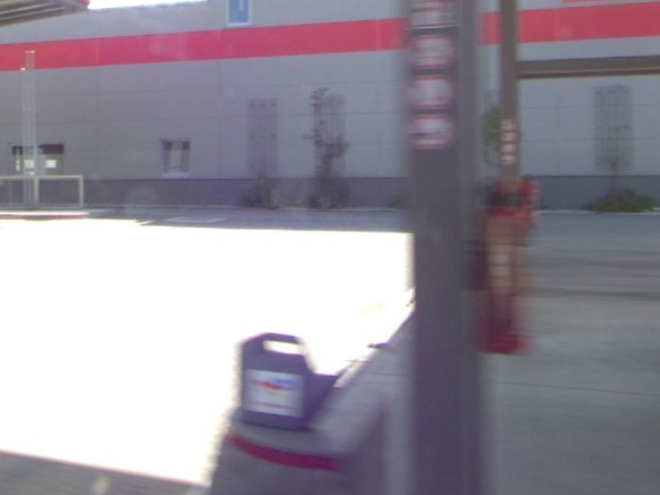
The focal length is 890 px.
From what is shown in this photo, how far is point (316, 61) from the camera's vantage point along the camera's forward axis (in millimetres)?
30062

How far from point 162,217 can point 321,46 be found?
8662 mm

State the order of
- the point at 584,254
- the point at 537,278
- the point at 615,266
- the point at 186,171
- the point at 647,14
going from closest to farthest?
the point at 537,278
the point at 615,266
the point at 584,254
the point at 647,14
the point at 186,171

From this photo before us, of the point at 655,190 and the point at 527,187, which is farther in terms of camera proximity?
the point at 655,190

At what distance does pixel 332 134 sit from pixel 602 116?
8479 millimetres

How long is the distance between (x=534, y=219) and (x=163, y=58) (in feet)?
98.6

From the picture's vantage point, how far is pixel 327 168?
3021cm

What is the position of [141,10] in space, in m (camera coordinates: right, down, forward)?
(-6.86, -8.31, 31.29)

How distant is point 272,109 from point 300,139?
144cm

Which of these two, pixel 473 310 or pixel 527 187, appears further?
pixel 473 310

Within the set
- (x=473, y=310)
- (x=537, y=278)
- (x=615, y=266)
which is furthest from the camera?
(x=615, y=266)

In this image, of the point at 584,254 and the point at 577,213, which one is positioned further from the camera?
the point at 577,213

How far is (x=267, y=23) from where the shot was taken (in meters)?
30.4

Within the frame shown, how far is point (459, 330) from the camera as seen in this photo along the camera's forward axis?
28.2 ft

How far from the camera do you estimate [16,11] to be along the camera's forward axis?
25.0 m

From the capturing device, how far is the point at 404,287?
12.0m

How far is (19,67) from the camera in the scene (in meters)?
32.6

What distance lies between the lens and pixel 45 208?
27.2 m

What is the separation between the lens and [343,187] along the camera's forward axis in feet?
97.9

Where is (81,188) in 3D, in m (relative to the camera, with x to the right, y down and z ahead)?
(-9.32, -2.09, 32.38)

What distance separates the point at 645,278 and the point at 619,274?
19.0 inches

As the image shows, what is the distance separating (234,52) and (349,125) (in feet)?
15.9

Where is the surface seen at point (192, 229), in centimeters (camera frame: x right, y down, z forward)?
(-336, -42, 2140)
